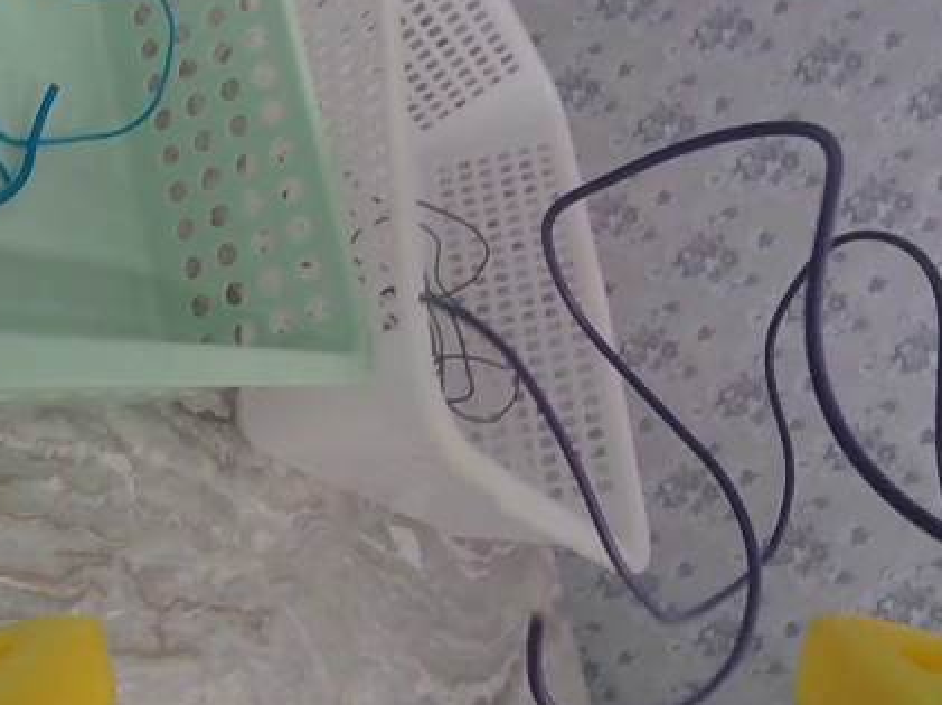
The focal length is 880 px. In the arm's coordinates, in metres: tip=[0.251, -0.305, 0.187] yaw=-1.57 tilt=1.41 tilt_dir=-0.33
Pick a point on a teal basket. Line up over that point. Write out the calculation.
Teal basket: at (168, 260)
Spot straight below the gripper: left of the image
Offset right in the image ≈ 0.062 m
Offset up in the image ≈ 0.201 m
Image right, in the arm's axes = (cos(yaw), sin(yaw)) = (cos(-1.57), sin(-1.57)) = (0.001, -1.000)
Image up, in the arm's axes = (-sin(yaw), cos(yaw)) = (1.000, 0.001)
Move = offset right × image right + offset up × image up = 0.062 × (0.001, -1.000) + 0.201 × (1.000, 0.001) = (0.201, -0.062) m
Goal = tip + move = (0.251, -0.305) + (0.201, -0.062) = (0.452, -0.367) m
Distance to move = √(0.201² + (-0.062)²) = 0.210 m
Lined up to begin with (within 0.02 m)? 0.210 ≥ 0.02, so no
